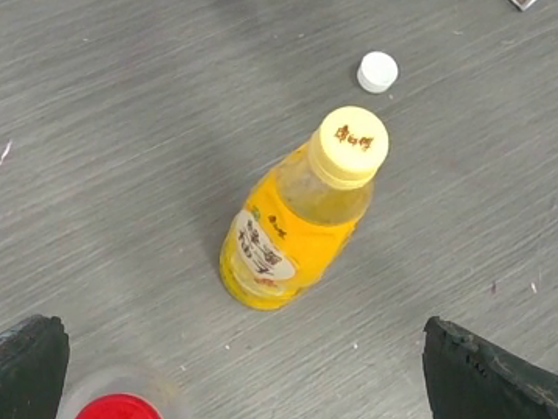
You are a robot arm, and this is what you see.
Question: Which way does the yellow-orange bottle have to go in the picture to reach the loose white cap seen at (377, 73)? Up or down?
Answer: Up.

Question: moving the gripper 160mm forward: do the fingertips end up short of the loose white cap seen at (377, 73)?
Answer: Yes.

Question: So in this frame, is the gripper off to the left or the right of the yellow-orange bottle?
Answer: Left.

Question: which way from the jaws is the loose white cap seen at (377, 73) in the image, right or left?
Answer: Right.

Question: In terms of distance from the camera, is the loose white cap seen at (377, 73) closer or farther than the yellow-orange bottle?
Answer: Farther.

